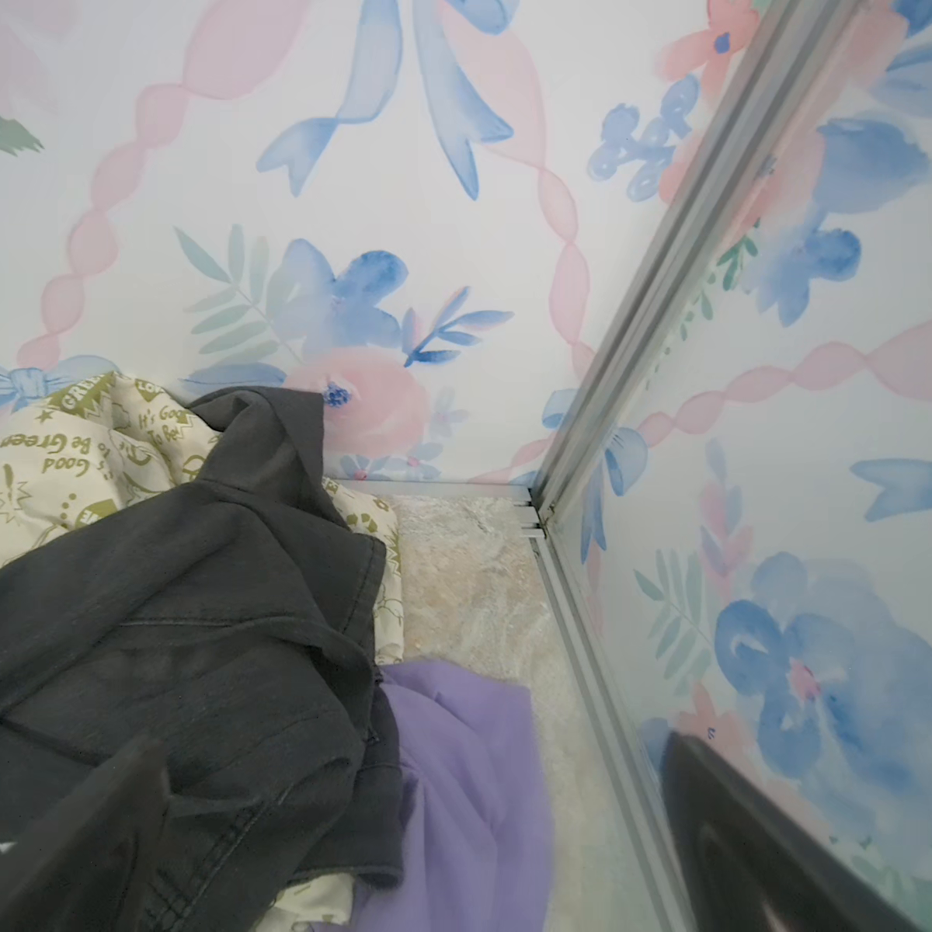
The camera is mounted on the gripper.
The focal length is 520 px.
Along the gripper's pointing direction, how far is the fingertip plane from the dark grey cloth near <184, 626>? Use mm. 158mm.
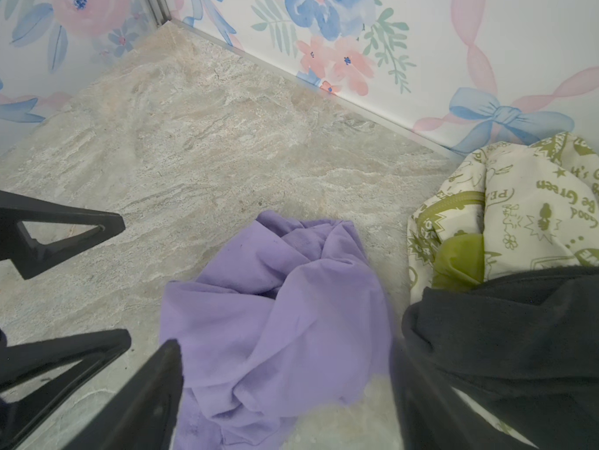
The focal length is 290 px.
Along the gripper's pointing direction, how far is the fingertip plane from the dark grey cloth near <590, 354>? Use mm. 88mm.
